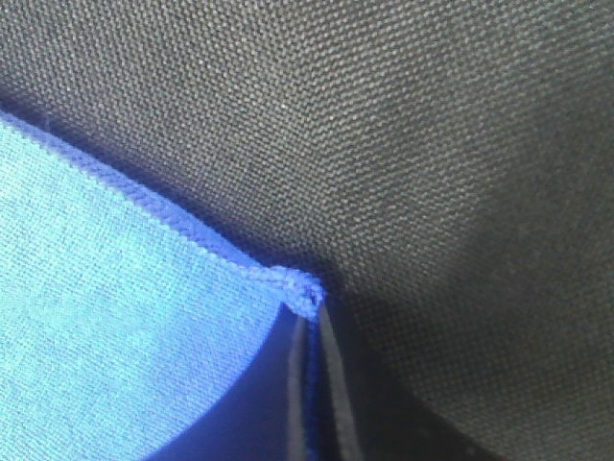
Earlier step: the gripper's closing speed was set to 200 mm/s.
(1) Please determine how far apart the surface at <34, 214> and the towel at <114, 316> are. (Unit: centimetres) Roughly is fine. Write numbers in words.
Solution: Three centimetres.
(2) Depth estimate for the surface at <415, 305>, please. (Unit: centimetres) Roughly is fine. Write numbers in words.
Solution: Eleven centimetres.
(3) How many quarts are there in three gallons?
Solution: 12 quarts
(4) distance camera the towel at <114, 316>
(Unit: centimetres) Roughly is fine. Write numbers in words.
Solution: Twelve centimetres.
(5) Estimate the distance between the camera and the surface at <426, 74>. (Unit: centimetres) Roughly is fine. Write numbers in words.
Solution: Ten centimetres.
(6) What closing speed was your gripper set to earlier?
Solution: It was set to 200 mm/s.
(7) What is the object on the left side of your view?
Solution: It is a piece of blue cloth with a hemmed edge.
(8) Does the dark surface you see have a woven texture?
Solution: Yes, the dark surface has a visible woven texture.
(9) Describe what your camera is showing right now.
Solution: A close-up shows the corner of a piece of blue cloth with a stitched edge against a dark grey woven surface, with a dark shadow at the bottom.
